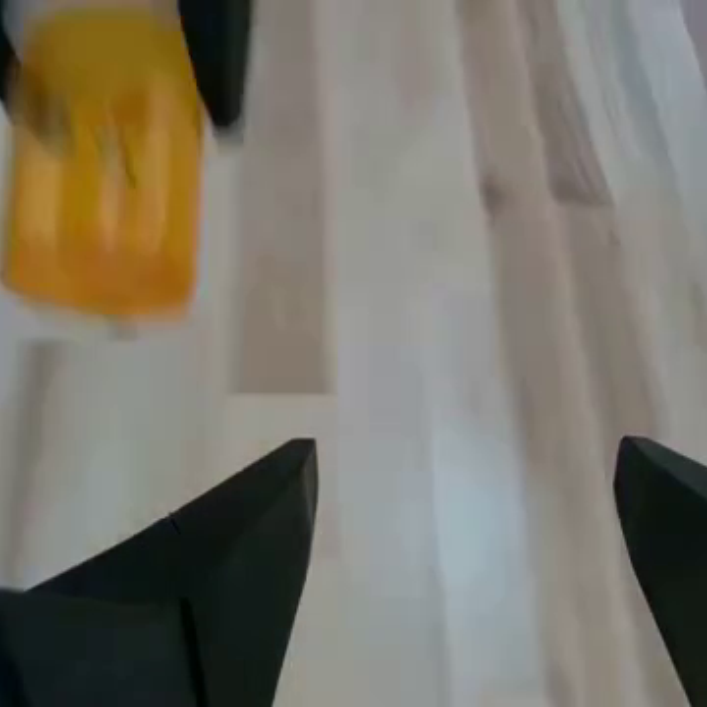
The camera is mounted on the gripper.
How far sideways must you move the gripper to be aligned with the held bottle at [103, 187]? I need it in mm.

Left: 70 millimeters.

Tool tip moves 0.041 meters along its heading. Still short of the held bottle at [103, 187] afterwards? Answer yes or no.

No.

